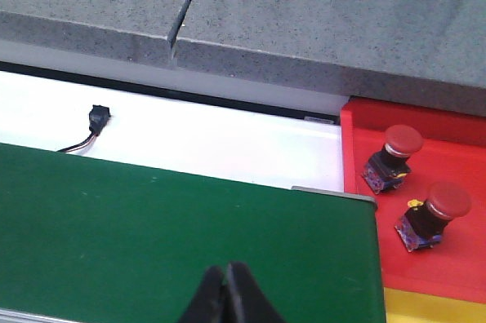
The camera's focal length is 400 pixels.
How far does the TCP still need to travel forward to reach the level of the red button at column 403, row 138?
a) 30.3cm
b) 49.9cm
a
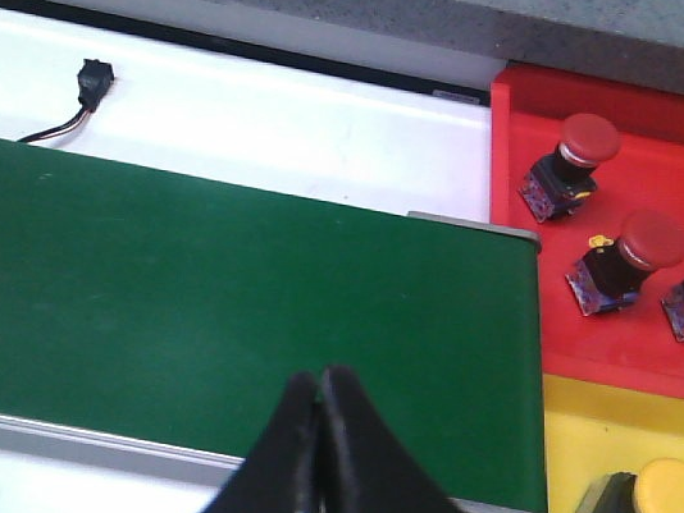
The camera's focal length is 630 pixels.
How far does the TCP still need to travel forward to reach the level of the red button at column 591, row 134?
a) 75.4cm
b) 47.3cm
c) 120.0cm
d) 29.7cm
d
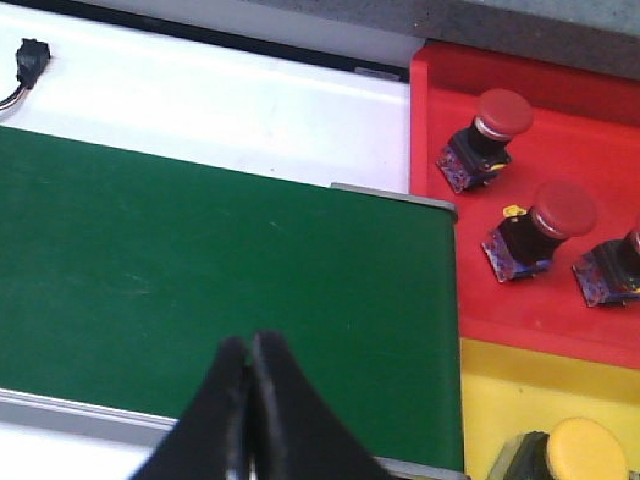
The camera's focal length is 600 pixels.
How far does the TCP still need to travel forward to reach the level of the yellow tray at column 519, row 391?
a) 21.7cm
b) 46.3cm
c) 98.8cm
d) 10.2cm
a
